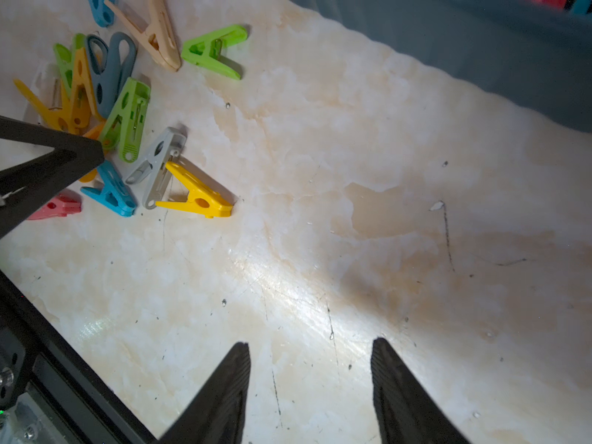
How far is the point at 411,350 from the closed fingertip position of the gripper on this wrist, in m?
0.072

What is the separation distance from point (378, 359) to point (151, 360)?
184 millimetres

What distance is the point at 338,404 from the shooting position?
15.0 centimetres

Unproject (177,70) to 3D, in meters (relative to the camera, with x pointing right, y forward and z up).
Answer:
(-0.087, 0.186, 0.104)

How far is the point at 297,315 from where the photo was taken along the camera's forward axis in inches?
6.22

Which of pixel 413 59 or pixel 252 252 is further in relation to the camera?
pixel 252 252

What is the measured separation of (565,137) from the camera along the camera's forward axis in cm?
10.9

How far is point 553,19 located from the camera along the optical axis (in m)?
0.060

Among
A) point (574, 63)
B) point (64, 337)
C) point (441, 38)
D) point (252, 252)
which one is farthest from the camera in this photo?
point (64, 337)

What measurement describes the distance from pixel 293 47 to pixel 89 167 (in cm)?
16.4

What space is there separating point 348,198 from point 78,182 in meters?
0.230

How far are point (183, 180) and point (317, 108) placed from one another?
98mm

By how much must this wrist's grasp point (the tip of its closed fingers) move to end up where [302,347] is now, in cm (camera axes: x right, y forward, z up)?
(-0.2, 6.1, -2.4)

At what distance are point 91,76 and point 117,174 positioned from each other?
70mm

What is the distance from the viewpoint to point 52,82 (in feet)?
0.715

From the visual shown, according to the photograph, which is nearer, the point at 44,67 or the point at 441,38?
the point at 441,38

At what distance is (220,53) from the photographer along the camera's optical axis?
170 mm

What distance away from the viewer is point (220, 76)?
17.4 cm

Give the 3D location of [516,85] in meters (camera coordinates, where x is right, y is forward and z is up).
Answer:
(0.092, 0.097, 0.053)

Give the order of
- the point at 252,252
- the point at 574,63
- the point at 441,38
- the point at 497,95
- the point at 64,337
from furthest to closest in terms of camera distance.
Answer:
the point at 64,337
the point at 252,252
the point at 497,95
the point at 441,38
the point at 574,63

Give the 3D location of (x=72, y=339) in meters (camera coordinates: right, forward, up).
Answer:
(-0.193, 0.231, -0.095)

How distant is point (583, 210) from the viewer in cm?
10.8

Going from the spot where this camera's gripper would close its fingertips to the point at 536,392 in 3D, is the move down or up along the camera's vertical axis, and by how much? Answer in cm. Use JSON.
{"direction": "down", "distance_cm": 2.9}

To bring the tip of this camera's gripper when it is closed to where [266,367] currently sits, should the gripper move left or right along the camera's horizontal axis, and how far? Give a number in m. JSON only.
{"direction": "left", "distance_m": 0.026}

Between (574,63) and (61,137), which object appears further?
(61,137)

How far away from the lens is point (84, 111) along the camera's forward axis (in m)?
0.215

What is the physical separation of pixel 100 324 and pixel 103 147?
0.442 feet
